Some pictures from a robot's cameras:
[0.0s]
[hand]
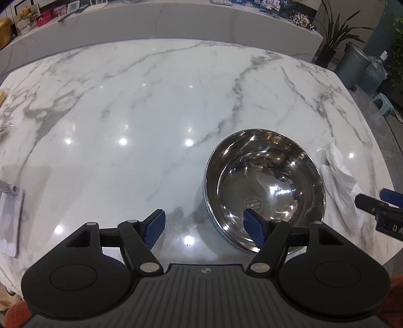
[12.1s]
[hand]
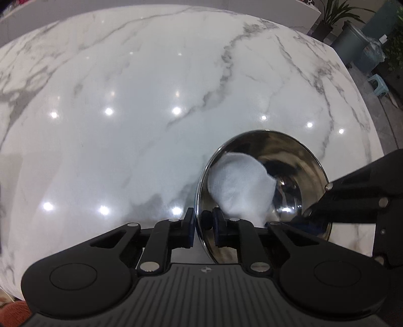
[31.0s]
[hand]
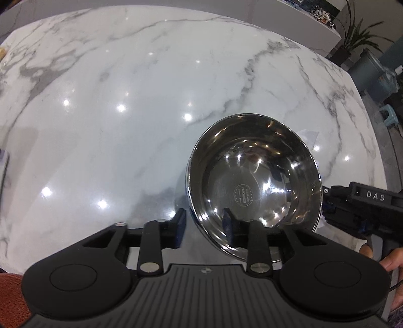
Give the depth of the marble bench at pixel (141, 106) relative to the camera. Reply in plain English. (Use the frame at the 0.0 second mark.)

26.3 cm or so.

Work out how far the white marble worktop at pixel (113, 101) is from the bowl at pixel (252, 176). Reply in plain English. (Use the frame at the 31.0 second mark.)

They're about 18.5 cm apart.

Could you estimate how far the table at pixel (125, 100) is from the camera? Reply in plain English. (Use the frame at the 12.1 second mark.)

It's 20.1 cm away.

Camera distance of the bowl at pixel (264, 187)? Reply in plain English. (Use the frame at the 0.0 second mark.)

The camera is 17.7 cm from the bowl at pixel (264, 187).

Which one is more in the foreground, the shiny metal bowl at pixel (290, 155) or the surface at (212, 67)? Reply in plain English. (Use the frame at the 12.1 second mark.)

It's the shiny metal bowl at pixel (290, 155).

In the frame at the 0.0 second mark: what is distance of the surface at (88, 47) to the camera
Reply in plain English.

That's 34.7 cm.

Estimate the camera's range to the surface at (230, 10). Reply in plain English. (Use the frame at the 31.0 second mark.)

Roughly 91.0 cm.

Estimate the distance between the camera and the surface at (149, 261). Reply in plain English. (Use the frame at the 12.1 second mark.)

6.2 cm.

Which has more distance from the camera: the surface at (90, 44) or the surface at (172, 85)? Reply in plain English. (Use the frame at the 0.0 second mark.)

The surface at (90, 44), by depth.

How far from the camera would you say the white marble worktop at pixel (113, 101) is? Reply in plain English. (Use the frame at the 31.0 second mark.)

Roughly 20.2 cm from the viewpoint.

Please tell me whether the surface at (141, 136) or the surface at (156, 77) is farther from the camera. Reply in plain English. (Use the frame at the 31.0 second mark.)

That would be the surface at (156, 77).

